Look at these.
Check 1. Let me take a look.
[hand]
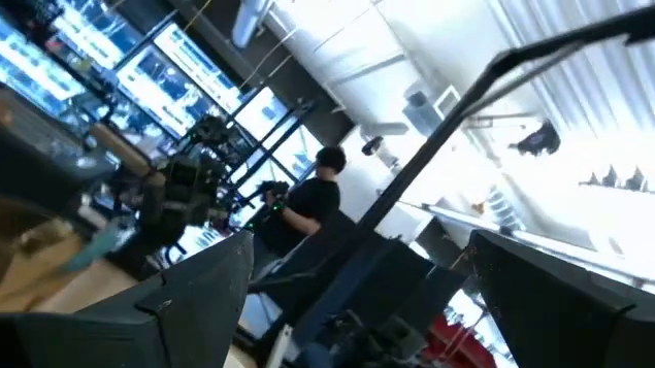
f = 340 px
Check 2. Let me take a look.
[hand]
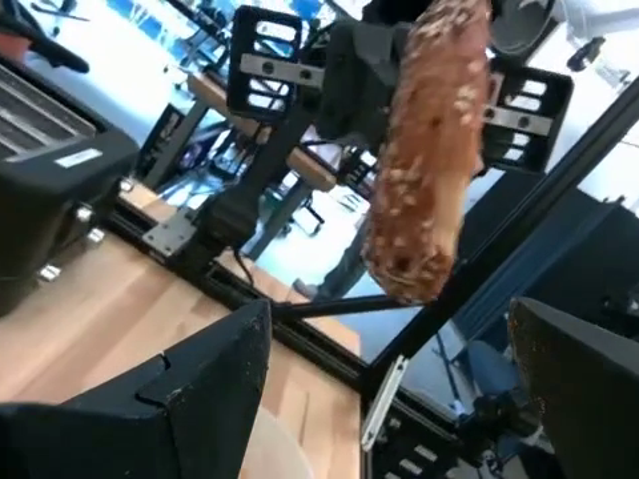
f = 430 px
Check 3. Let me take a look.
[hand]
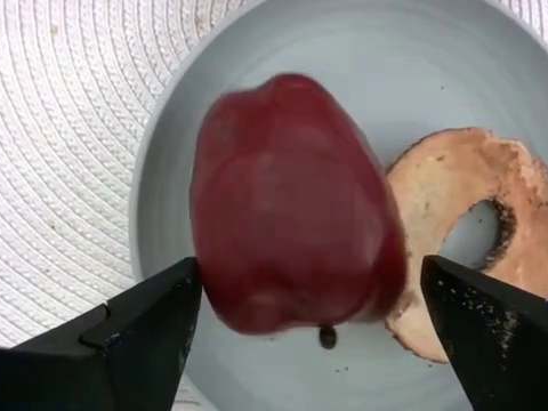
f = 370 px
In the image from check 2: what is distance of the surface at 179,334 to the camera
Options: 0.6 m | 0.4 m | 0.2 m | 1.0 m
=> 0.6 m
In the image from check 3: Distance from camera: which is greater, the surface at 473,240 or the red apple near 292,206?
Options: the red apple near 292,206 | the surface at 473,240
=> the surface at 473,240
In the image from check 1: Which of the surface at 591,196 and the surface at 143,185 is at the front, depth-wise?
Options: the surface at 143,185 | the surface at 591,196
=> the surface at 143,185
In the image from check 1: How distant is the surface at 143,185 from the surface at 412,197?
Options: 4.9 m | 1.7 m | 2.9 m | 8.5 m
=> 4.9 m
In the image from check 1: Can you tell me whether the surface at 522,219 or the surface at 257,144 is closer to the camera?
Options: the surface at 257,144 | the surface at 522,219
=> the surface at 522,219
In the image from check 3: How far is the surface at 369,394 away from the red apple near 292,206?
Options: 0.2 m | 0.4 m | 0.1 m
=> 0.1 m
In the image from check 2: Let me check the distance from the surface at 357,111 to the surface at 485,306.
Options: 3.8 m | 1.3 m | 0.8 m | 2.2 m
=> 3.8 m
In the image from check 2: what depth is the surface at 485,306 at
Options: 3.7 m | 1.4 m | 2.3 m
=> 3.7 m
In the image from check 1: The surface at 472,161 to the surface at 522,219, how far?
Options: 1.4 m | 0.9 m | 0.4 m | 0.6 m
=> 0.9 m
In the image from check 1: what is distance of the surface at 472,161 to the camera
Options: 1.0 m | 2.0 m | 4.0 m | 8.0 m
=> 4.0 m
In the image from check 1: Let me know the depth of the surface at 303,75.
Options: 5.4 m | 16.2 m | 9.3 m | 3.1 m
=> 5.4 m
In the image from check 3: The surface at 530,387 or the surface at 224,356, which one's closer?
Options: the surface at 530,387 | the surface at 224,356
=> the surface at 530,387
